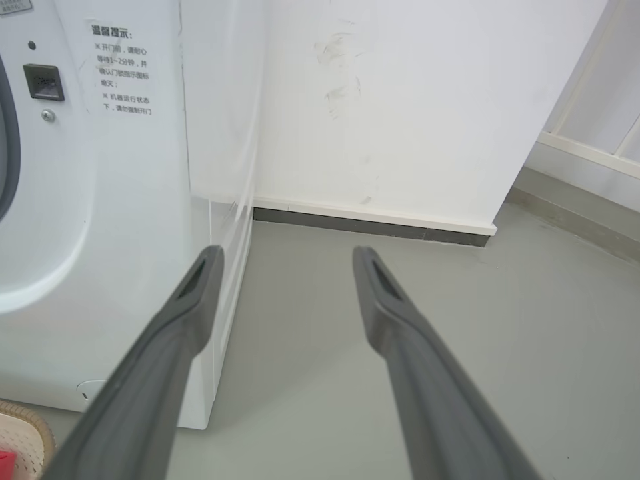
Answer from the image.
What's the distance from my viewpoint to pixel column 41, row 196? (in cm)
Approx. 24.6 cm.
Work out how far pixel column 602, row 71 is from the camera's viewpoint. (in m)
Approx. 1.174 m.
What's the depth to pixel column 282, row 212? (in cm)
Approx. 94.8 cm.
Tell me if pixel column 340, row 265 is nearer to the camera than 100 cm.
Yes.
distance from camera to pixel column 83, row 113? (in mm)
Approx. 193 mm.
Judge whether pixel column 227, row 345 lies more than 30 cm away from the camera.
Yes.
